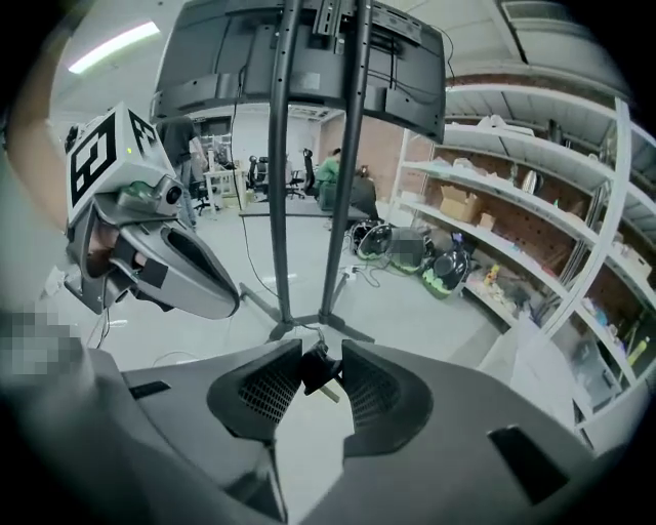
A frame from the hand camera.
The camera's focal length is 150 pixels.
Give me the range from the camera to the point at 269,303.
926 millimeters
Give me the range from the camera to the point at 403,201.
1591 millimeters
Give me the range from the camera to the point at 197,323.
702 millimeters
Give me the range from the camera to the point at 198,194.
2193 millimeters
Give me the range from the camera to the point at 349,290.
1122 millimeters
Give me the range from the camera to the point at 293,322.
708 millimeters
